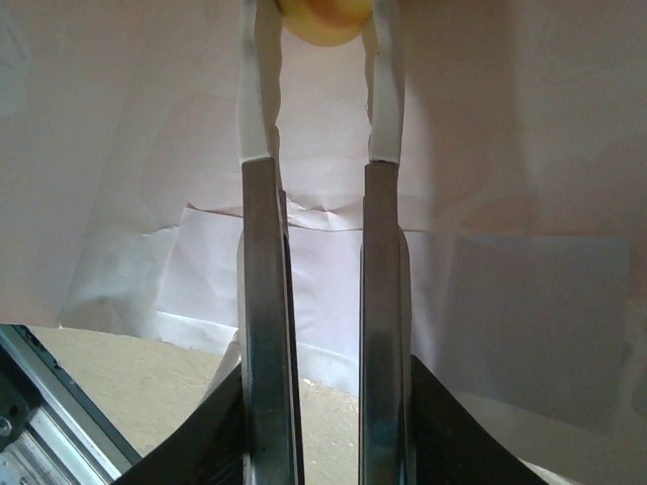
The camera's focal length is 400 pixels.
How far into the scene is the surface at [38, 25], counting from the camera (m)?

0.237 meters

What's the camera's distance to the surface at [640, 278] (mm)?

160 millimeters

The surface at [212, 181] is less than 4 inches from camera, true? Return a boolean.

false

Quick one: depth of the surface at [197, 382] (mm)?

245 millimeters

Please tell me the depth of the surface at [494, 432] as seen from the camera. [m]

0.190 meters

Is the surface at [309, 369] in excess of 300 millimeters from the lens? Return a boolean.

false

